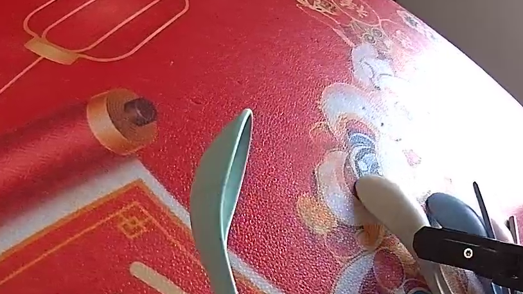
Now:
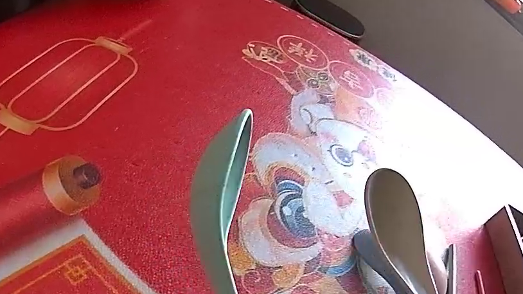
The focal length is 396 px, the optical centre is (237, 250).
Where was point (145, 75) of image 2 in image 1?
[196, 12]
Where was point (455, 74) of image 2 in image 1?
[485, 48]
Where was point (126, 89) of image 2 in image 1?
[178, 24]
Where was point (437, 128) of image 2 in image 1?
[485, 98]
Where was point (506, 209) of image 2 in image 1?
out of view
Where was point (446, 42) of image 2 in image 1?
[478, 15]
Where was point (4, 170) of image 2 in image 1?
[39, 102]
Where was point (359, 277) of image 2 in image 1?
hidden
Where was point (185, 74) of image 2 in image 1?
[240, 15]
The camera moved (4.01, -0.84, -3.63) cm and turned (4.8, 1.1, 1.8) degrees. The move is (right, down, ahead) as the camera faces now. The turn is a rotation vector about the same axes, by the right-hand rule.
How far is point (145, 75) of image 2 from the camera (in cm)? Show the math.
Same point in image 1: (196, 12)
Lens distortion: too large to triangulate
Depth by eye ≈ 32.1 cm
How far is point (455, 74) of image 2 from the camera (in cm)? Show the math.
Same point in image 1: (485, 48)
Lens distortion: too large to triangulate
Depth by eye ≈ 110.1 cm
